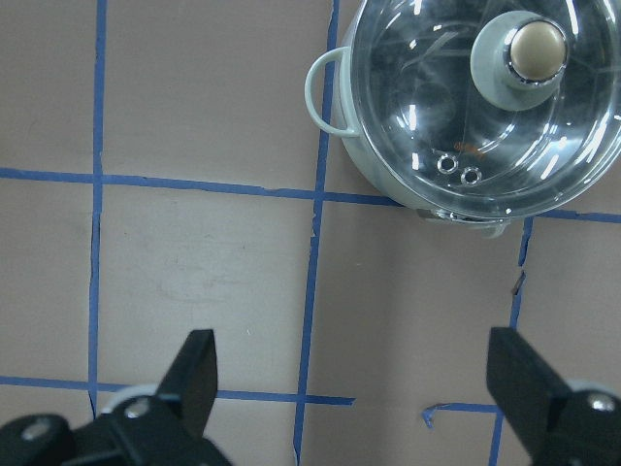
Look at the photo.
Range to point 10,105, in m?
0.47 metres

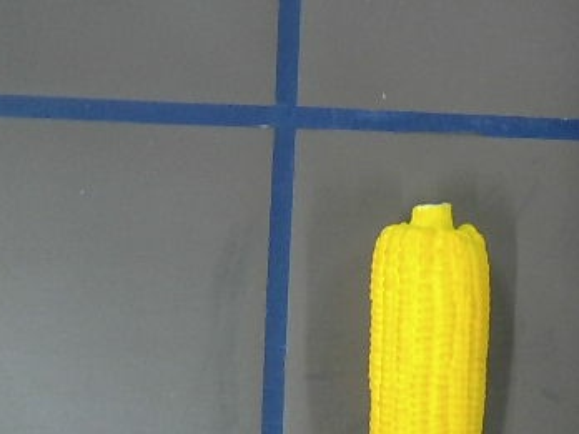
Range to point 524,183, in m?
0.35 metres

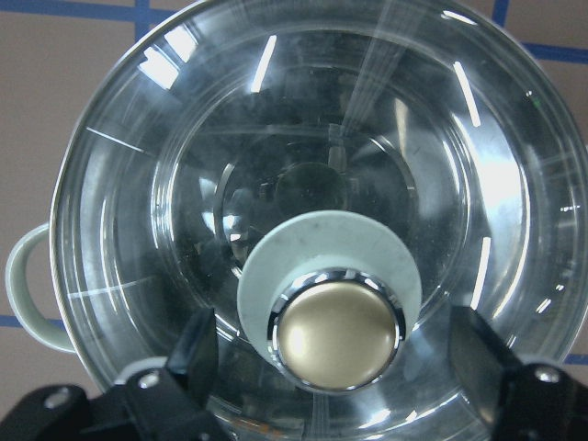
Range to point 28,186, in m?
0.32 metres

